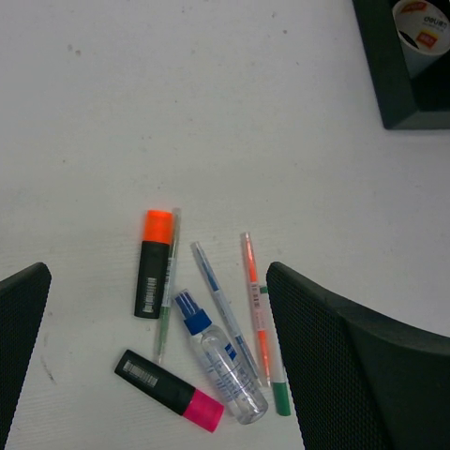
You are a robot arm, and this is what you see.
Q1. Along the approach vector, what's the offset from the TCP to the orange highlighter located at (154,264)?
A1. 0.124 m

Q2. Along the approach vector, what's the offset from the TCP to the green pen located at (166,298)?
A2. 0.102 m

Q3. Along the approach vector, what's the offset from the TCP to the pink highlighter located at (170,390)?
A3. 0.026 m

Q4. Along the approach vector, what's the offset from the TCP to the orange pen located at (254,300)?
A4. 0.107 m

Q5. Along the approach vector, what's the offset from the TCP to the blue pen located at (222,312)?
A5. 0.096 m

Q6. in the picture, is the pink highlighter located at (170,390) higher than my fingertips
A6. no

